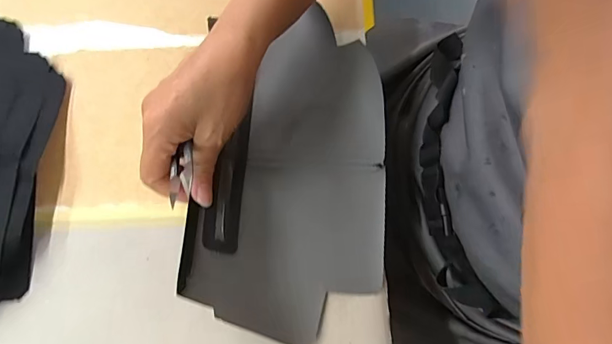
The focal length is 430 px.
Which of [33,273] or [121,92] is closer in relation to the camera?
[33,273]

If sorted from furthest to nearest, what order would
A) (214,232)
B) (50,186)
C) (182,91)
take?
(50,186) > (214,232) > (182,91)

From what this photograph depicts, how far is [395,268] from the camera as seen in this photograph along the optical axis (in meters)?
0.47

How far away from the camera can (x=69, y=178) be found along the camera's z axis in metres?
0.36

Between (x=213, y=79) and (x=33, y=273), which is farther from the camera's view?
(x=33, y=273)

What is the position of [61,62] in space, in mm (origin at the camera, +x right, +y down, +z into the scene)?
(-230, -103, 393)

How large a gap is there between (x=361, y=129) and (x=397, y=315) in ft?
0.72

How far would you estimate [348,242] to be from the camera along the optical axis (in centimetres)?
35.1

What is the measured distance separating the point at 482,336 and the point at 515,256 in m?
0.16

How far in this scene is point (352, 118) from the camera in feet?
1.24

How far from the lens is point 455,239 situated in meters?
0.36

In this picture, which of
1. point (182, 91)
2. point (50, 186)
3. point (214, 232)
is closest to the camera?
point (182, 91)

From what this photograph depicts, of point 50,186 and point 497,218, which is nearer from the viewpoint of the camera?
point 497,218

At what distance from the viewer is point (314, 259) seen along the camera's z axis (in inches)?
13.57

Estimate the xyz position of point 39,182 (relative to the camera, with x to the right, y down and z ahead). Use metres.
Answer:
(-0.231, 0.009, 0.359)

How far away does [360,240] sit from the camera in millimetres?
351

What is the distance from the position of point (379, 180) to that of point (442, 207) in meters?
0.06

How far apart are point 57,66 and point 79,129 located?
7.1 cm

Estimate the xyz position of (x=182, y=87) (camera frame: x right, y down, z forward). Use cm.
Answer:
(-8.5, -5.8, 29.1)

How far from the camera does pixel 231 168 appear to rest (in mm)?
338

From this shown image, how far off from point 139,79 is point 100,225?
0.14 meters

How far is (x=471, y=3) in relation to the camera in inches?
20.80

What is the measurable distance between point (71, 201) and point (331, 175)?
0.23 meters
